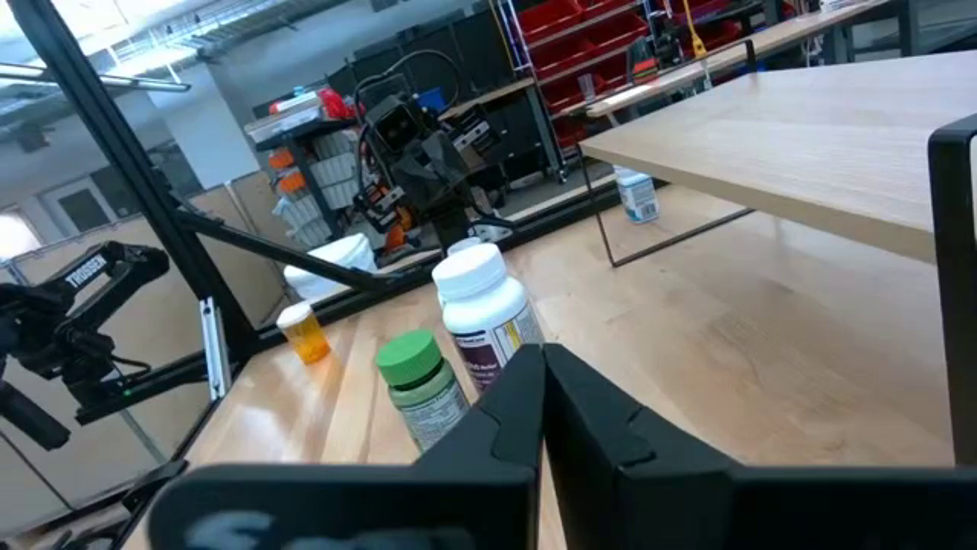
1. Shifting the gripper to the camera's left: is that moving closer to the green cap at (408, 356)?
yes
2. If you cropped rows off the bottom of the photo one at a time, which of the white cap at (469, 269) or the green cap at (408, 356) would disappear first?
the green cap
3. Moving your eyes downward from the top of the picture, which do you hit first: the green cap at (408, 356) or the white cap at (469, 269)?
the white cap
